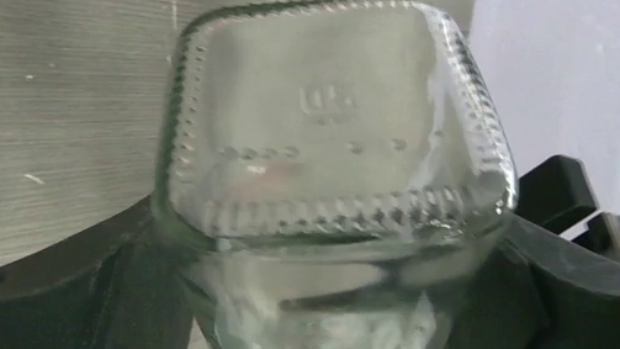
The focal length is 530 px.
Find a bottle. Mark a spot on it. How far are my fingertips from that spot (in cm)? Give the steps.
Where the fingertips would meet: at (319, 188), depth: about 14.9 cm
Bottle: at (334, 200), depth: about 7.5 cm
Ahead = object depth - fingertip depth = 7.5 - 14.9 = -7.4 cm
Right of the fingertips: about 0.3 cm
Down from the fingertips: about -0.7 cm
Straight-line distance = sqrt(ahead^2 + right^2 + down^2) = sqrt((-7.4)^2 + 0.3^2 + (-0.7)^2) = 7.4 cm
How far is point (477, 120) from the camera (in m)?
0.083
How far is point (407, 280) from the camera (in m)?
0.081
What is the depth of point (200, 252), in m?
0.074
